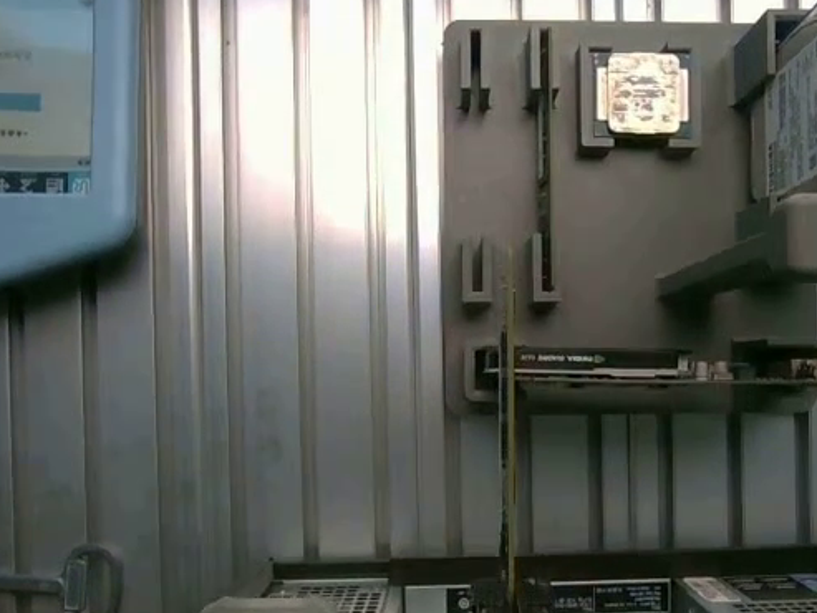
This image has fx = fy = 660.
For my lab report, what is the width of the square silver processor chip at (647, 93)? (Unit: m) Return JSON. -> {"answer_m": 0.042}
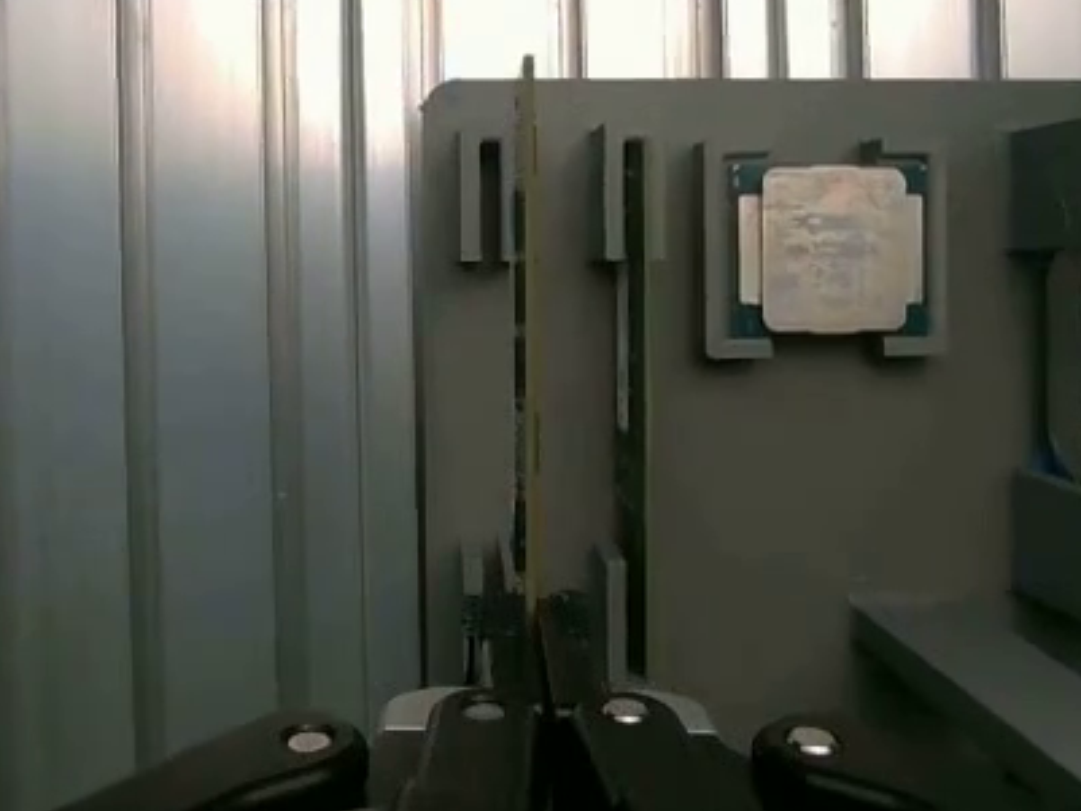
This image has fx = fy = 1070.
For my lab report, what is the width of the square silver processor at (828, 238)? (Unit: m) Return JSON. -> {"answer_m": 0.048}
